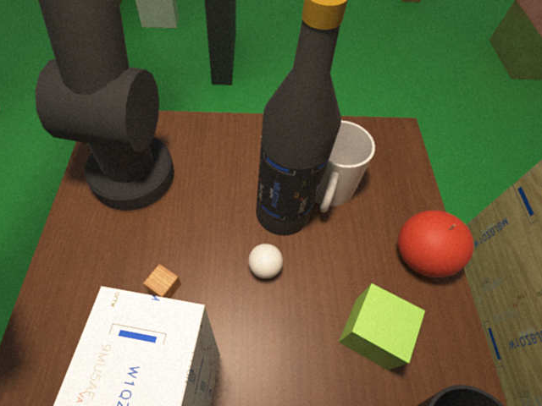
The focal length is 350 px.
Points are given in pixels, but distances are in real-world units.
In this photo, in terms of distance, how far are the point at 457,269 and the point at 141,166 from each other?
411 mm

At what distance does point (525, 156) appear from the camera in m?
1.536

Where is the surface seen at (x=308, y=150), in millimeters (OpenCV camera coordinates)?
(34, -49, 332)

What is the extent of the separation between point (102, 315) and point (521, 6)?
2235 millimetres

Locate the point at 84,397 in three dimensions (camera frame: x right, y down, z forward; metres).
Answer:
(-0.104, 0.109, 0.187)

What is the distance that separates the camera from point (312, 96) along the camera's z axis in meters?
0.298

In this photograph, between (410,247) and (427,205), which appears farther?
(427,205)

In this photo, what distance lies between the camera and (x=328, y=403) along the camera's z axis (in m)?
0.380

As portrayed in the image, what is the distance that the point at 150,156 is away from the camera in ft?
1.556

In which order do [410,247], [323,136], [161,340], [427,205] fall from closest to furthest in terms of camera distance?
[161,340] < [323,136] < [410,247] < [427,205]

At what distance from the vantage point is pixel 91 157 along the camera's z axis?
0.484 metres

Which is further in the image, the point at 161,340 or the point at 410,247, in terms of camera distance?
the point at 410,247

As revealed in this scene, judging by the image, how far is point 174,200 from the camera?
0.497 meters

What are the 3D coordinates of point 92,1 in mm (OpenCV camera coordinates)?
(-160, -181, 300)

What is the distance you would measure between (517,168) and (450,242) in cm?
135.4

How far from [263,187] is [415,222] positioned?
188mm

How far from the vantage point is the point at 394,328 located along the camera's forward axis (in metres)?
0.370

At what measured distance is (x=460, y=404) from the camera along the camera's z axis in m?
0.357

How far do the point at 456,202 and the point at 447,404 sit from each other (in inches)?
45.72

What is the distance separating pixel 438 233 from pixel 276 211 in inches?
7.32

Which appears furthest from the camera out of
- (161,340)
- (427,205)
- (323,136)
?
(427,205)

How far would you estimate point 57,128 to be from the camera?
367mm
